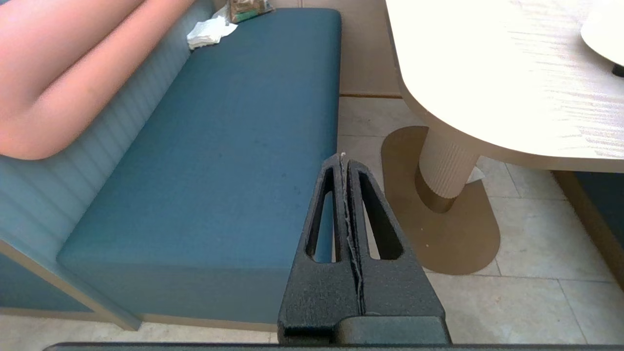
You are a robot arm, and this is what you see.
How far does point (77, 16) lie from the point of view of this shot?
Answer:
~53.7 cm
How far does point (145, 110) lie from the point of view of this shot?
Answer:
~82.3 cm
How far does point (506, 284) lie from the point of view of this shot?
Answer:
~105.2 cm
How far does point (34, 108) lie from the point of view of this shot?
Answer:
~47.9 cm
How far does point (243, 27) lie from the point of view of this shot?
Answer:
~117.7 cm
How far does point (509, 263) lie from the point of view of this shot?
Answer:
~110.1 cm
